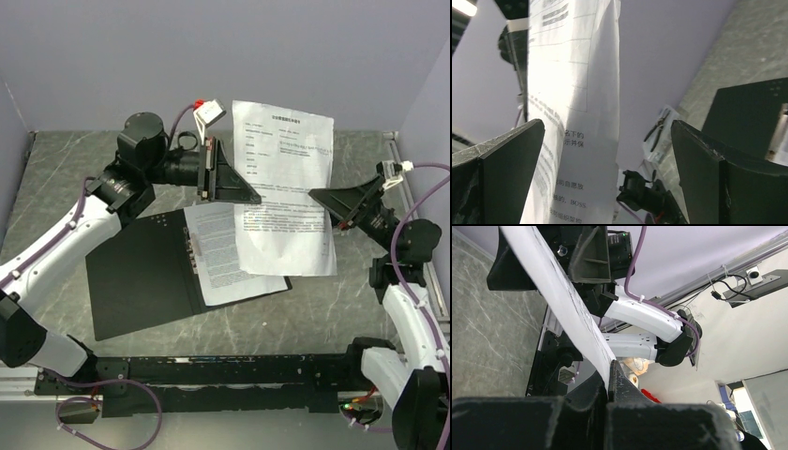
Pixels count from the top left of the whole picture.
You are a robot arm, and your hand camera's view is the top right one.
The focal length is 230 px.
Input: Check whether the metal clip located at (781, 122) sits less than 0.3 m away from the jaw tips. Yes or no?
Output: no
